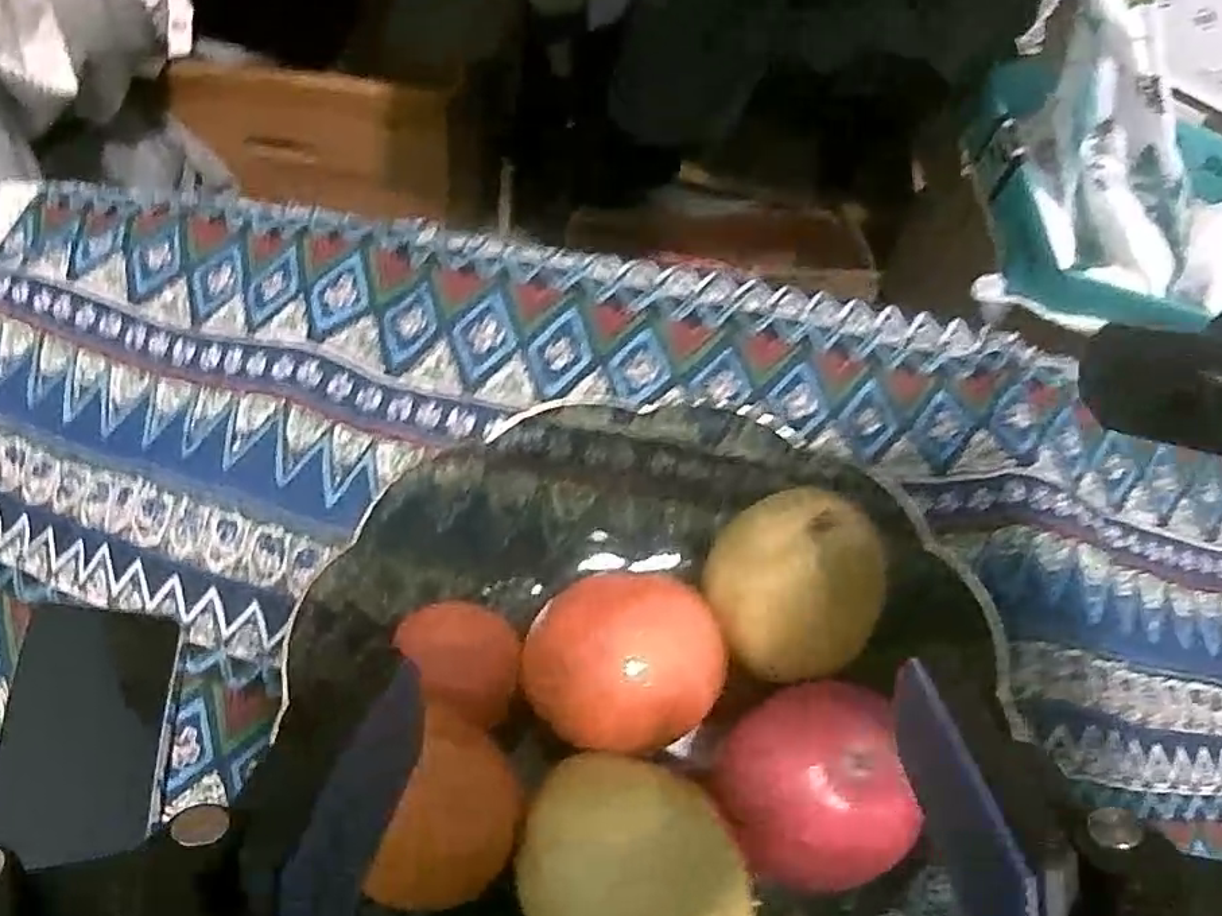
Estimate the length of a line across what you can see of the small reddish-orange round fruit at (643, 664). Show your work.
Physical size ≈ 6.5 cm
Endpoints: (524, 654), (725, 671)
Apparent size = √((725 − 524)² + (671 − 654)²) = 202 px
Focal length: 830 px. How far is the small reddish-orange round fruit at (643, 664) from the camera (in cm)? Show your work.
Depth = focal length × physical size / apparent size = 830 × 6.5 / 202 = 26.7 cm
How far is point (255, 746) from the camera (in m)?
0.264
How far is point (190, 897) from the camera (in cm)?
6.1
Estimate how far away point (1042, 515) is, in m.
0.330
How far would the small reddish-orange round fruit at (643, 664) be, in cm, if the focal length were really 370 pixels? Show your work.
Depth = focal length × physical size / apparent size = 370 × 6.5 / 202 = 11.9 cm
